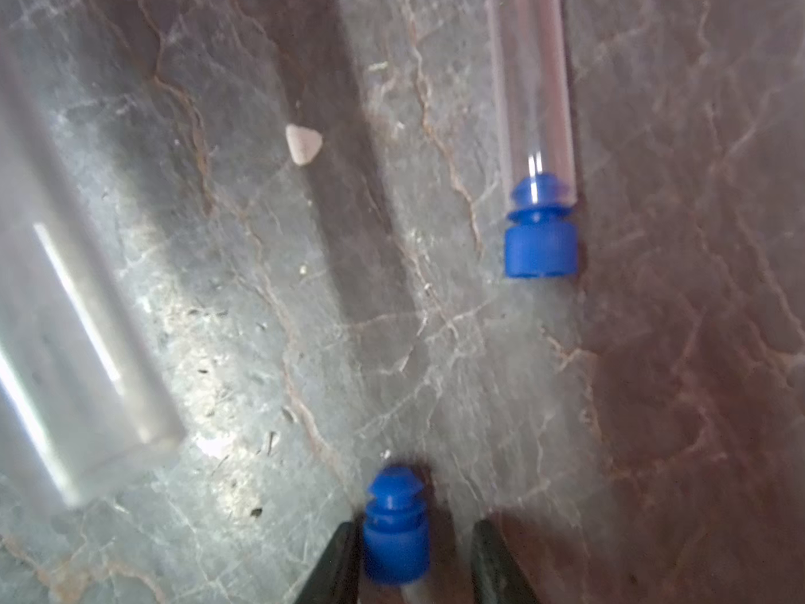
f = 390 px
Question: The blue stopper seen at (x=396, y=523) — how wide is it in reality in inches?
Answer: 0.6 inches.

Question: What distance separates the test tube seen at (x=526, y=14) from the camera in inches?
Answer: 3.6 inches.

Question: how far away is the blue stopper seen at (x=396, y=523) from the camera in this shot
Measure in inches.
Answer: 3.5 inches.

